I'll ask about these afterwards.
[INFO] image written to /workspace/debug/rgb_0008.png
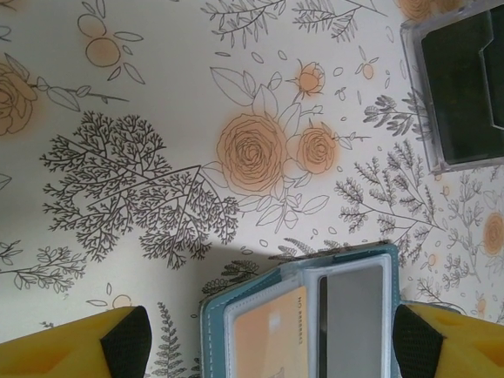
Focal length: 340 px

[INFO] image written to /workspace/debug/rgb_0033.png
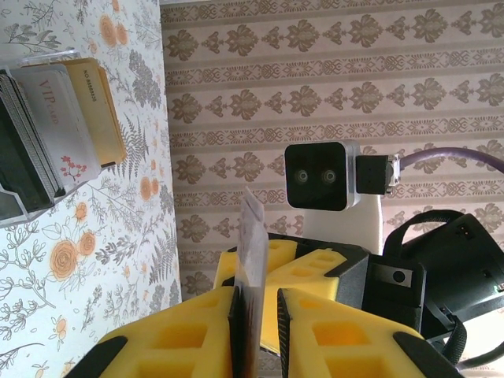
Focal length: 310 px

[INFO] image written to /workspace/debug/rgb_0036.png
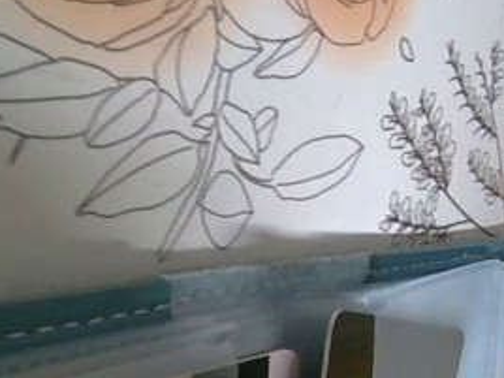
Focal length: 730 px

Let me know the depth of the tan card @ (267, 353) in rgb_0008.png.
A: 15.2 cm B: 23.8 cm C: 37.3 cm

A: 15.2 cm

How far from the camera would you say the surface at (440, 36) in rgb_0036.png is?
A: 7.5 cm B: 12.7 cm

B: 12.7 cm

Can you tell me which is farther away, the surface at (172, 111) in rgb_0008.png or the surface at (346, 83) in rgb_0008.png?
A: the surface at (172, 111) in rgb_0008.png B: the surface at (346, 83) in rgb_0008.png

B: the surface at (346, 83) in rgb_0008.png

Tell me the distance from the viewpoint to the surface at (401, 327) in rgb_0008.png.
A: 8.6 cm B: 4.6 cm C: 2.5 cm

A: 8.6 cm

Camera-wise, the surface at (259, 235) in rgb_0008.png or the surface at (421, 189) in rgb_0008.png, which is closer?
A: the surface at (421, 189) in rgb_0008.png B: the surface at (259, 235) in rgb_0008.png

B: the surface at (259, 235) in rgb_0008.png

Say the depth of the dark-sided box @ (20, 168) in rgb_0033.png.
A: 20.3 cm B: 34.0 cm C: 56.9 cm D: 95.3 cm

A: 20.3 cm

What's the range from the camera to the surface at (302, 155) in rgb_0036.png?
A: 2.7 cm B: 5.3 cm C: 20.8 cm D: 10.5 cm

D: 10.5 cm

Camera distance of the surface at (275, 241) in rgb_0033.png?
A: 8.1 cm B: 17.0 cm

B: 17.0 cm

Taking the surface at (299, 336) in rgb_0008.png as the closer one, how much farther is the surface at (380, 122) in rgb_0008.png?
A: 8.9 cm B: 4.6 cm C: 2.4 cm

B: 4.6 cm

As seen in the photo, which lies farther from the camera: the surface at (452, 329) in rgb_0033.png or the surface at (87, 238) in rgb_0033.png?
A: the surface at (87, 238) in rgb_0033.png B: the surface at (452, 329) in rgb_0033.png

A: the surface at (87, 238) in rgb_0033.png

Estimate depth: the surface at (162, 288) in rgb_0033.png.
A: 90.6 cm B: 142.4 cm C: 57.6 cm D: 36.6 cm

C: 57.6 cm

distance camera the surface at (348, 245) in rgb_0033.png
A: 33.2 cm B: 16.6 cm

B: 16.6 cm

